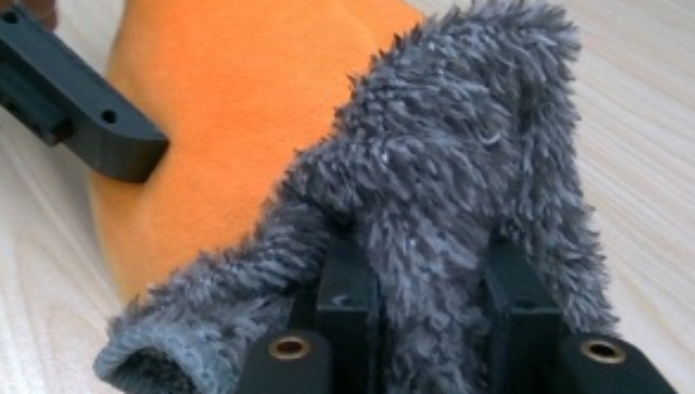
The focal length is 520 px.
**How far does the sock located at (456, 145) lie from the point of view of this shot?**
8.3 centimetres

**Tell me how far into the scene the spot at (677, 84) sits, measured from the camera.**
31.8 centimetres

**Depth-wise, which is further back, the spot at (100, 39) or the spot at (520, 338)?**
the spot at (100, 39)

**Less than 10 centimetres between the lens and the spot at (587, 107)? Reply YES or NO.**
NO

